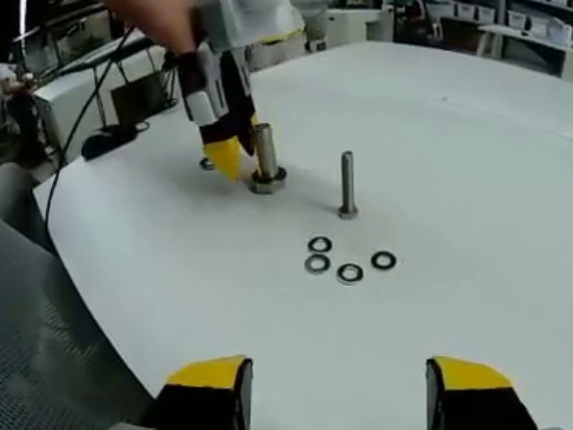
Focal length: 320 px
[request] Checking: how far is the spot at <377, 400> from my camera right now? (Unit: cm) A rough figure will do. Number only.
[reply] 15
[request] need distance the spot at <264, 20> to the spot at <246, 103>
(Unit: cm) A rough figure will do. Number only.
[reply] 10
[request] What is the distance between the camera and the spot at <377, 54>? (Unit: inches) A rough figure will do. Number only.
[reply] 34
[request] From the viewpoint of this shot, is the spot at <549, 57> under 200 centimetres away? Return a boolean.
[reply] False
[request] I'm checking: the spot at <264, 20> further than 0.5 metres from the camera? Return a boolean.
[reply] False
